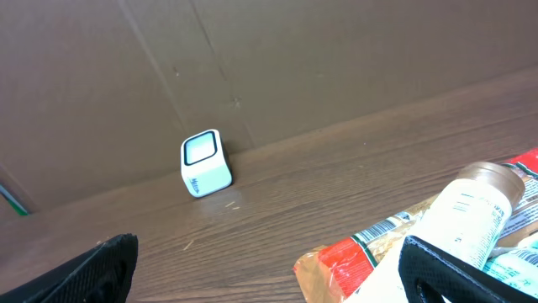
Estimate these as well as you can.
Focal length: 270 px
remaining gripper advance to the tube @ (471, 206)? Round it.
Close to 11 centimetres.
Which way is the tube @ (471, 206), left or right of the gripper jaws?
right
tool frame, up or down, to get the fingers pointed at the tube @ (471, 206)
It's down in the gripper's frame.
